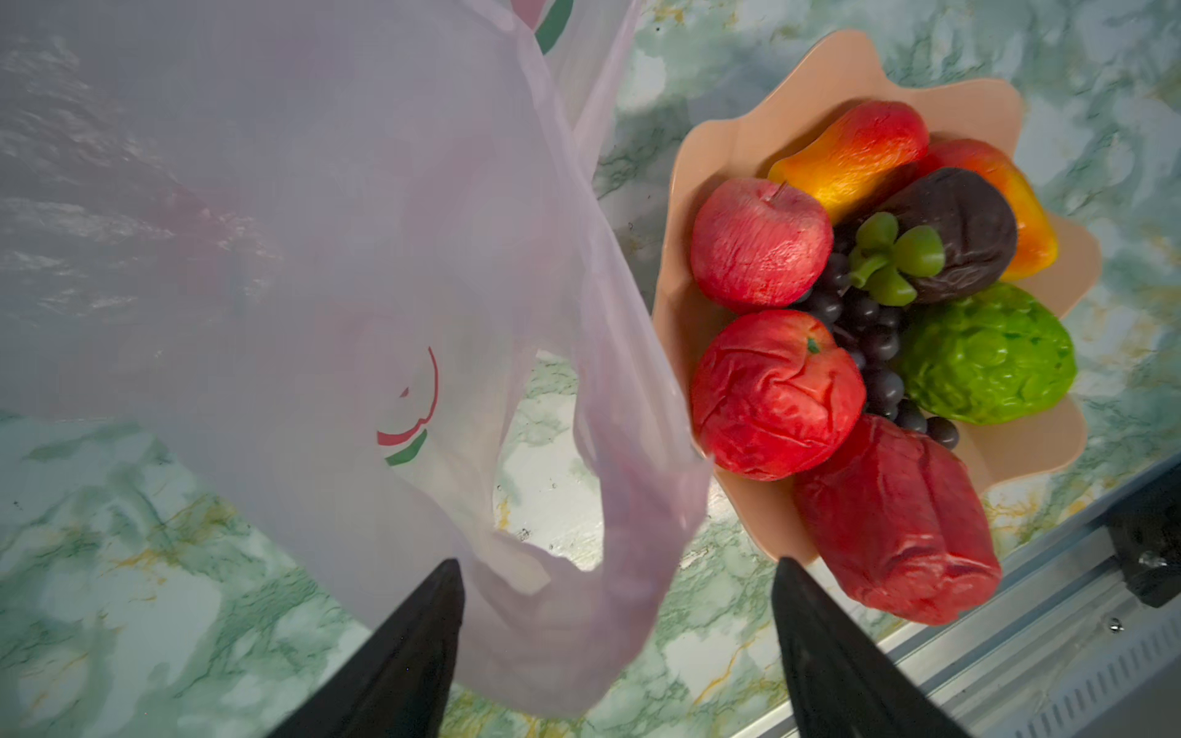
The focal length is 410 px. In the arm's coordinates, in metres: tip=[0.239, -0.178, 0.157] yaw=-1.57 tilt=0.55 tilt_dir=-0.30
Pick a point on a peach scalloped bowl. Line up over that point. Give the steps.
Peach scalloped bowl: at (838, 75)
Spot straight below the gripper: (566, 454)
Error right in the picture ~ 0.131 m
Error up in the picture ~ 0.183 m
Picture right, in the arm's axes = (cos(yaw), sin(yaw)) = (cos(-1.57), sin(-1.57)) = (0.001, -1.000)
Picture up, in the arm's axes = (-sin(yaw), cos(yaw)) = (1.000, 0.001)
Move = error right * picture right + error up * picture up = 0.131 * (0.001, -1.000) + 0.183 * (1.000, 0.001) = (0.183, -0.131) m
New position = tip + move = (0.239, -0.178) + (0.183, -0.131) = (0.422, -0.309) m
Length of the move = sqrt(0.183**2 + (-0.131)**2) = 0.225 m
Lined up before the move (within 0.02 m)? 0.225 >= 0.02, so no
